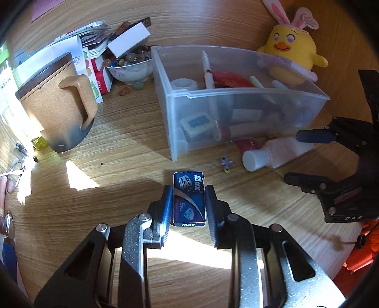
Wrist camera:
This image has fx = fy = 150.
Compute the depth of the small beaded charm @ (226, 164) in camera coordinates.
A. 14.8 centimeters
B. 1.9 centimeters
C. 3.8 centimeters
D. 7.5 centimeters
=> A. 14.8 centimeters
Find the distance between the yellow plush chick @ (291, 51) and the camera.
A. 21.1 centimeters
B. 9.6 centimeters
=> A. 21.1 centimeters
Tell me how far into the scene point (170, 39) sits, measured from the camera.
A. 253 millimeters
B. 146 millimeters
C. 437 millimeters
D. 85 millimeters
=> A. 253 millimeters
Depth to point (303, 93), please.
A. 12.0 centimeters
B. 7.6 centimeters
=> A. 12.0 centimeters
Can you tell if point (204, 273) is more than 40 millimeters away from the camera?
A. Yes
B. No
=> A. Yes
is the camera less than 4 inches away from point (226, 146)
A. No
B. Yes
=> A. No
